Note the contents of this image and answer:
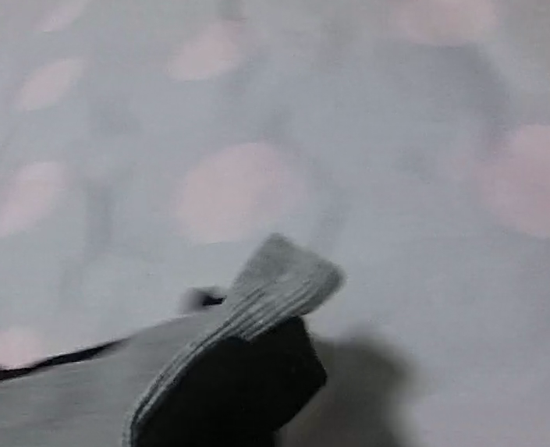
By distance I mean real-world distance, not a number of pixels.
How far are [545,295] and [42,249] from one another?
1.029 feet

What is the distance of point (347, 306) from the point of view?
0.895 feet

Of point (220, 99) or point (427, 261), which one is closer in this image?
point (427, 261)

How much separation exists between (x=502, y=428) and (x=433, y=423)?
1.18 inches

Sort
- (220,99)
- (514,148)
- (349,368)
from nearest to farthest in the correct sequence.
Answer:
(349,368), (514,148), (220,99)

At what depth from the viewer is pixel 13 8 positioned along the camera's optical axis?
2.368 ft

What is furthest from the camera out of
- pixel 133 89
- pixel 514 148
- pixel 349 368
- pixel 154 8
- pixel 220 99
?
pixel 154 8

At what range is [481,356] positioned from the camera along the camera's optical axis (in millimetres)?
236

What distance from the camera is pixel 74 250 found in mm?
367

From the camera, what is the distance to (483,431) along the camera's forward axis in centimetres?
21.7

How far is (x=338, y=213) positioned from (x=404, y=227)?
0.122 feet

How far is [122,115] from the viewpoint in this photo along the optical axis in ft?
1.45

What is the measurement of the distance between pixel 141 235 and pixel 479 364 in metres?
0.21

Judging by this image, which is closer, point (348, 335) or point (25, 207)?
point (348, 335)

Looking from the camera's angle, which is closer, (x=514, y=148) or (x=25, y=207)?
(x=514, y=148)

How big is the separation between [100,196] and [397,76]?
0.21 m

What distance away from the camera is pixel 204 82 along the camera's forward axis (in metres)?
0.42

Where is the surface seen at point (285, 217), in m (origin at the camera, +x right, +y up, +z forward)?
(0.006, 0.004, 0.321)

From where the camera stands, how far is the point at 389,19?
0.39 m

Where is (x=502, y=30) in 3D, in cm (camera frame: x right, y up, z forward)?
(15.2, 12.9, 34.8)

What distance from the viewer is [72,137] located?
45.0 centimetres

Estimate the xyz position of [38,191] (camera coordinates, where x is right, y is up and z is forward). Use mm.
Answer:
(-179, 29, 424)

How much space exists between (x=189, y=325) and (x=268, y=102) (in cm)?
17.0
